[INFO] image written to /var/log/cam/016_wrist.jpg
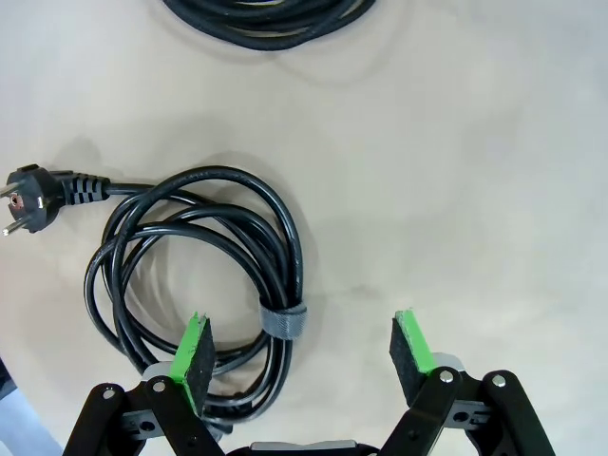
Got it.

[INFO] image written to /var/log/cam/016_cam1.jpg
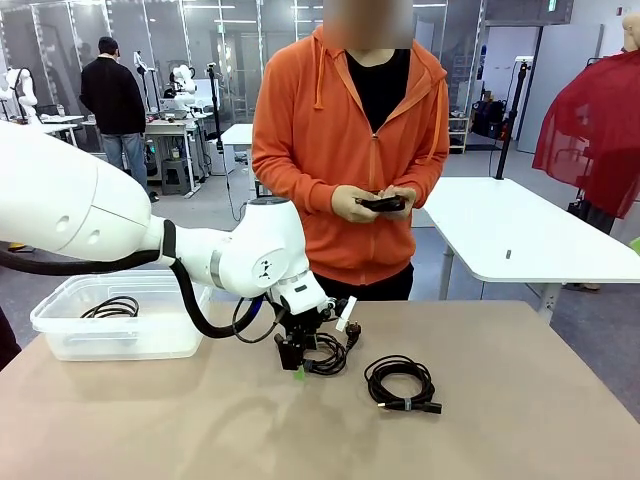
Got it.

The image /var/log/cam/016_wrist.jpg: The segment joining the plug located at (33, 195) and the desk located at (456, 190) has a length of 208 mm.
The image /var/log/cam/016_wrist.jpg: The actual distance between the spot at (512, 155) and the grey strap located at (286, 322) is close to 136 mm.
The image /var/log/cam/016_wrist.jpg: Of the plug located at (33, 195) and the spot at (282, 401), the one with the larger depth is the spot at (282, 401).
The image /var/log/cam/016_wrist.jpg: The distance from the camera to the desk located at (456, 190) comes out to 152 mm.
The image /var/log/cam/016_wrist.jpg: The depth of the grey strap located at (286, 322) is 148 mm.
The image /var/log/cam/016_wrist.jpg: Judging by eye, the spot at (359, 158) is 151 mm from the camera.
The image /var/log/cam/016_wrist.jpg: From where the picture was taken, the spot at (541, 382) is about 178 mm away.
